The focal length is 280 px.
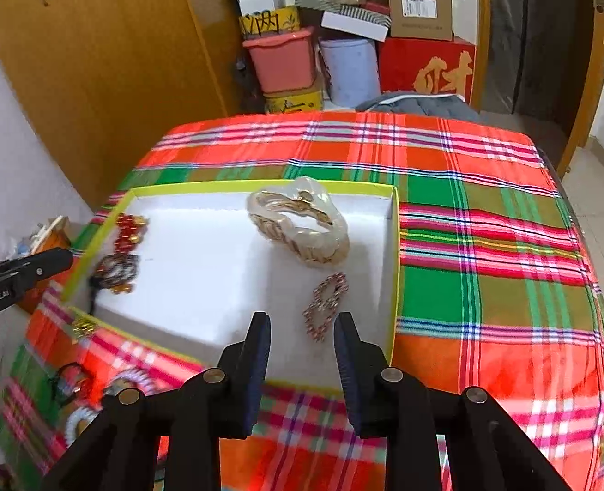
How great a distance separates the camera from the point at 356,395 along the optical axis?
7.4cm

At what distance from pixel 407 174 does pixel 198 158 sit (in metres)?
0.260

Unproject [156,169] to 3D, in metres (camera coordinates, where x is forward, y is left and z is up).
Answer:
(0.353, 0.205, 0.107)

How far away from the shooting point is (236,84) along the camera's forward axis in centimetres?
74.2

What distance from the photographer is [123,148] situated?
77.1 centimetres

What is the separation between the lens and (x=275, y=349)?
0.174m

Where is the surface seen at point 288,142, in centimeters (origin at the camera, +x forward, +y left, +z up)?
(32.6, 1.6, 12.3)

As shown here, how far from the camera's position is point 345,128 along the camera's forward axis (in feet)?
1.067

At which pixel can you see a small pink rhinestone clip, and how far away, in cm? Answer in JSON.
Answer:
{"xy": [325, 305], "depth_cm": 18.7}

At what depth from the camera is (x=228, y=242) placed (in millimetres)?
239

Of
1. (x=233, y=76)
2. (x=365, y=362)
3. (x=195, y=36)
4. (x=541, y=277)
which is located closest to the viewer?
(x=365, y=362)

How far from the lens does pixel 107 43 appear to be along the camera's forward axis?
1.555ft

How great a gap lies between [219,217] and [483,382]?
25.4cm

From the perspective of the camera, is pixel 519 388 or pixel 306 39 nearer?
pixel 519 388

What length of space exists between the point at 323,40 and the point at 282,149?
731mm

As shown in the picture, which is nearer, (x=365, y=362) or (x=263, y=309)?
(x=365, y=362)

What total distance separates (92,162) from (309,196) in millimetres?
1022

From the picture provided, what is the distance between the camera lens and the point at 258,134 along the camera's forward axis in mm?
353
